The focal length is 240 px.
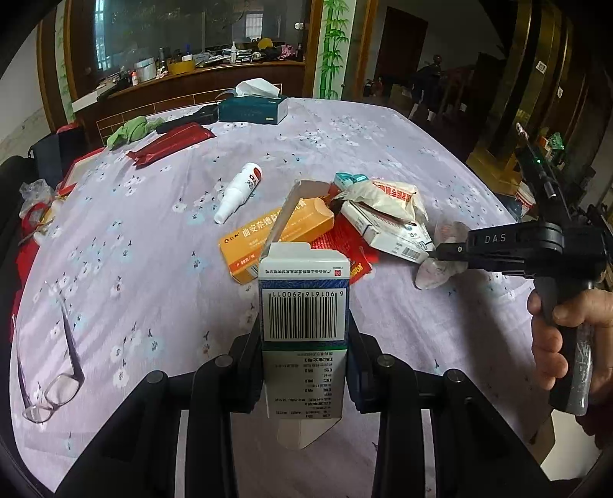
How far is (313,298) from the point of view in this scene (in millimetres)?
87

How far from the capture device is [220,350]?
0.575ft

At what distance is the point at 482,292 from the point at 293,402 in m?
0.266

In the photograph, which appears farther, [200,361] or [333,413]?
[200,361]

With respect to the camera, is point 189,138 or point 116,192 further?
point 189,138

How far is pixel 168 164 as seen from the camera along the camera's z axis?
0.341 metres

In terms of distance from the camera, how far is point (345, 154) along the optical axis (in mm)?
394

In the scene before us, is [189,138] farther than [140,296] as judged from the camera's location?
Yes

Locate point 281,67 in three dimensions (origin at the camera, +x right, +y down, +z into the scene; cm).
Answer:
(-10.5, -82.7, 79.7)

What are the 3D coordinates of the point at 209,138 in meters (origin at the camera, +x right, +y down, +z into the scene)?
(-0.192, -0.233, 0.405)

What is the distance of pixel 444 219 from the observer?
0.306m

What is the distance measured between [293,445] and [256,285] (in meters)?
0.145

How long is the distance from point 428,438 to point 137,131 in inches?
28.25

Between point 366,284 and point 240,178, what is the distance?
19.6 cm

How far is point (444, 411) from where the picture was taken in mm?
53

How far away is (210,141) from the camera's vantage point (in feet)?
1.295

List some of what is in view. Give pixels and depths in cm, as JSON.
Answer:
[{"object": "barcoded box", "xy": [305, 307], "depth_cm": 8.7}, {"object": "desk", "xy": [383, 153], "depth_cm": 41.6}]

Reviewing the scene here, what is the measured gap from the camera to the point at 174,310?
0.191 meters
